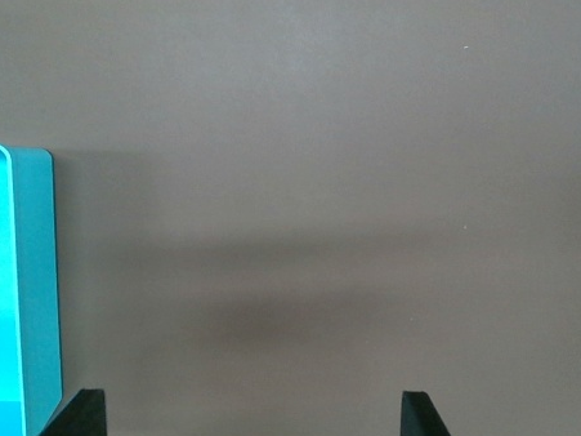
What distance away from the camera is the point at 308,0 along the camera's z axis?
0.518m

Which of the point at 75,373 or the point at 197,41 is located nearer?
the point at 197,41

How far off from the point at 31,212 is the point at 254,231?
0.229 m

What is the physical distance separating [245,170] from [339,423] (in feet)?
1.069

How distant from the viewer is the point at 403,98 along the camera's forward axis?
0.538 metres

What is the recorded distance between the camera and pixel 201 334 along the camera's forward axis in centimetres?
58.6

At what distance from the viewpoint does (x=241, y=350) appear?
59.0 cm

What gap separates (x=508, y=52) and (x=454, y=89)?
0.225ft

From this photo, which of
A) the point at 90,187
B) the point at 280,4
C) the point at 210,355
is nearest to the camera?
the point at 280,4

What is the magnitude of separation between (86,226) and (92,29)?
0.701 ft

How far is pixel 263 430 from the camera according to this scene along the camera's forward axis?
610 millimetres

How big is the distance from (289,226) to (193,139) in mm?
142

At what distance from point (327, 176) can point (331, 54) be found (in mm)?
129

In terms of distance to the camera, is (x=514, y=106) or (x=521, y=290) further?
(x=521, y=290)

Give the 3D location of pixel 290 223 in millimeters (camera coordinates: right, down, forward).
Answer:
(0, 6, 562)

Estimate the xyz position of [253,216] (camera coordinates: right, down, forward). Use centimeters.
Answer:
(-4.2, -0.2, 56.0)

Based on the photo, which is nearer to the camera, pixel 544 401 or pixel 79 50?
pixel 79 50

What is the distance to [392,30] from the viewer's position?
1.720 ft

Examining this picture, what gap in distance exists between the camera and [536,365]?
1.960ft

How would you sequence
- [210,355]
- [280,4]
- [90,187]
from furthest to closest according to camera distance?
[210,355]
[90,187]
[280,4]

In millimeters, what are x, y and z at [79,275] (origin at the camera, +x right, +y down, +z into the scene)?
(-243, 66, 571)

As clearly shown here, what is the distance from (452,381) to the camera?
60.0 cm

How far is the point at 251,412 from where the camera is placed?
60.5 centimetres
